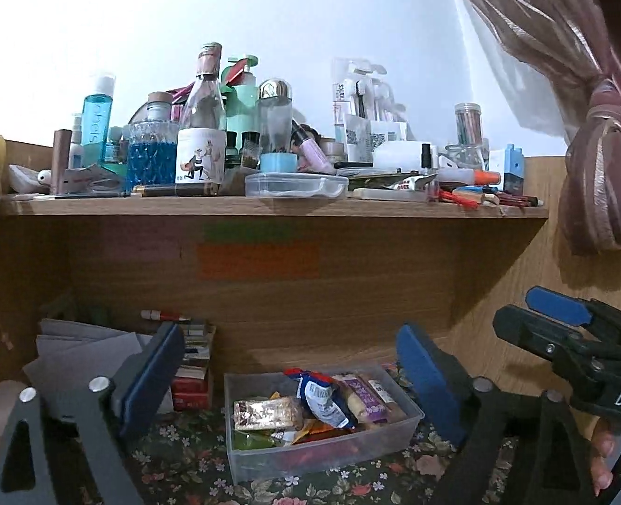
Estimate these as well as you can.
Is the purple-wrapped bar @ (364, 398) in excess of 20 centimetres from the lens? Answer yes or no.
yes

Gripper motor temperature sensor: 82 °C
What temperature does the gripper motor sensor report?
The gripper motor sensor reports 82 °C.

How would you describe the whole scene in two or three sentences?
A wooden shelf against a pale wall is packed with bottles, containers and other small items, with a shiny gathered curtain at the right. Below it, a clear plastic bin of colorful wrapped packets sits on a dark floral cloth, with papers and boxes to the left. Black gripper parts with blue pads reach in from the bottom and right.

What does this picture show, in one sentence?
A gripper with blue-padded jaws faces a clear plastic bin of wrapped packets on a dark floral cloth, beneath a wooden shelf crowded with bottles and small items.

